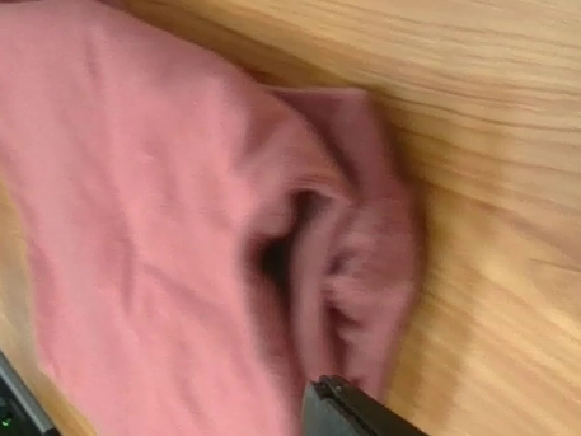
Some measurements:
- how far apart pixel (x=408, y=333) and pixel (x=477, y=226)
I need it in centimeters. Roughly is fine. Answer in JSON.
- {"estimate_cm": 4}
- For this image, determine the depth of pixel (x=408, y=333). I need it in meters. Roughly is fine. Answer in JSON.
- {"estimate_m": 0.22}
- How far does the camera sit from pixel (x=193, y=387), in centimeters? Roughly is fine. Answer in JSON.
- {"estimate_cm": 28}
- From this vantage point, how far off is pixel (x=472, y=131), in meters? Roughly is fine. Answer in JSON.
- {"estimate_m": 0.18}
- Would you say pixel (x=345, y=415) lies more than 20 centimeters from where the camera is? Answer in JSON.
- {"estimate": false}
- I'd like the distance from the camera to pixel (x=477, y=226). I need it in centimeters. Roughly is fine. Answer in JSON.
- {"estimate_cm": 19}
